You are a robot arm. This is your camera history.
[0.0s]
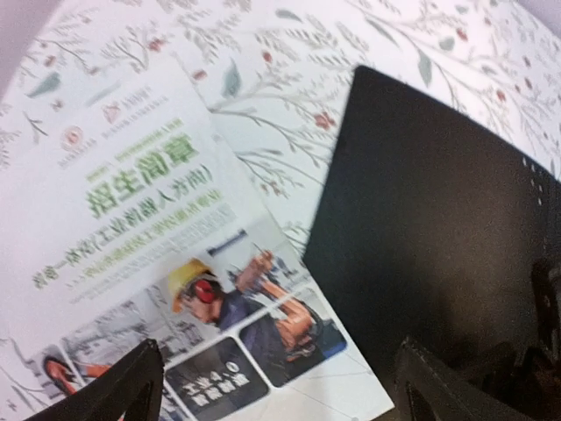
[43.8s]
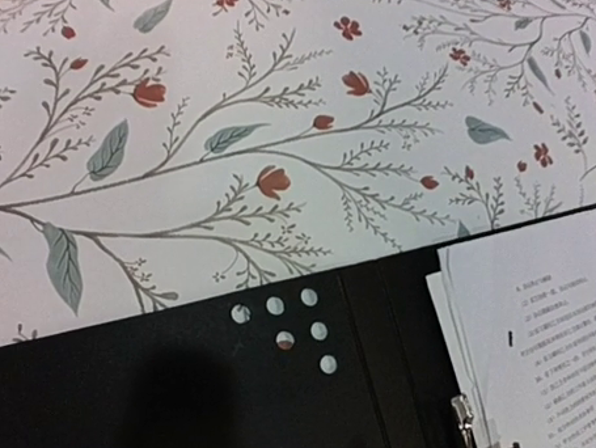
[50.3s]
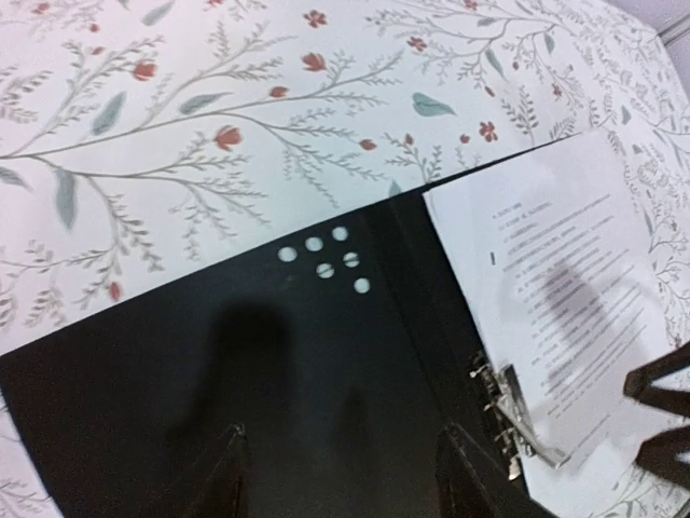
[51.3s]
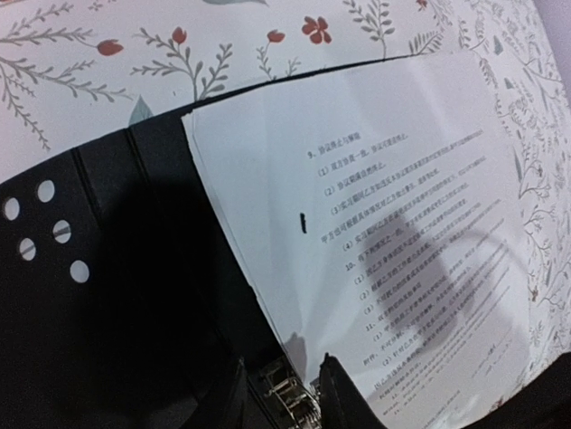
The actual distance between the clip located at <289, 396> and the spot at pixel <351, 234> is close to 7.8 centimetres.
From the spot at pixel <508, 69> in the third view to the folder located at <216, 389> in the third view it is 30.4 centimetres.
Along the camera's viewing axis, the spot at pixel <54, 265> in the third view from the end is 16.8 centimetres out.
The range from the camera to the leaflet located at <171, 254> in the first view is 17.0 centimetres.
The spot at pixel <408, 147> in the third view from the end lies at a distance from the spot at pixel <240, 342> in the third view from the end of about 12.8 centimetres.
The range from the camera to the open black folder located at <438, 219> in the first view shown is 19.5 centimetres.
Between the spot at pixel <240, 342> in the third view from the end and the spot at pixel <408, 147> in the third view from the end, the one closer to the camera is the spot at pixel <240, 342> in the third view from the end.
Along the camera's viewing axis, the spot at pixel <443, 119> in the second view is 23.5 centimetres out.
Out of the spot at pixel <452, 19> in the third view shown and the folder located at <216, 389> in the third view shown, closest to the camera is the folder located at <216, 389> in the third view shown.
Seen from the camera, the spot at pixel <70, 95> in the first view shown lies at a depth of 17.5 centimetres.
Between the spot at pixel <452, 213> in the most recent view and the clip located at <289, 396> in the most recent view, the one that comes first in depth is the clip located at <289, 396> in the most recent view.
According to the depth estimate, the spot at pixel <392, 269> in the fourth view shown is 14.2 centimetres from the camera.
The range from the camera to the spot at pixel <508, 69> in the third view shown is 25.1 centimetres.
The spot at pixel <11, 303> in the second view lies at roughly 15.9 centimetres from the camera.
